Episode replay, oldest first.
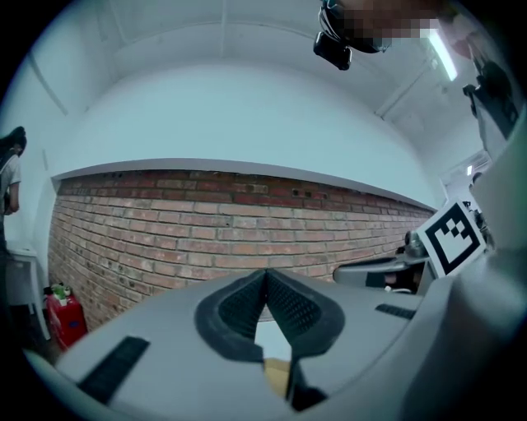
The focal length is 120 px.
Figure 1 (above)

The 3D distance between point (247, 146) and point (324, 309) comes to 56.8 cm.
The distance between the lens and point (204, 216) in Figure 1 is 52.6 cm.
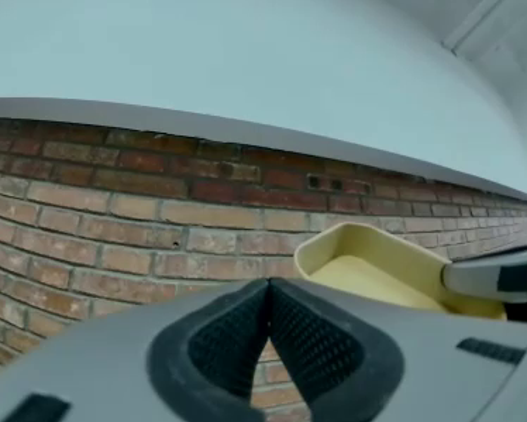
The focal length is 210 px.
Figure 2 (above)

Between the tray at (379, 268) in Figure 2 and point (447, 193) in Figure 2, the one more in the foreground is the tray at (379, 268) in Figure 2.
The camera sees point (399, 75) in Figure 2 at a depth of 65.3 cm.
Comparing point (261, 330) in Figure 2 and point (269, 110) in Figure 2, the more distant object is point (269, 110) in Figure 2.
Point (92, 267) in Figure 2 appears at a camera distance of 37.7 cm.
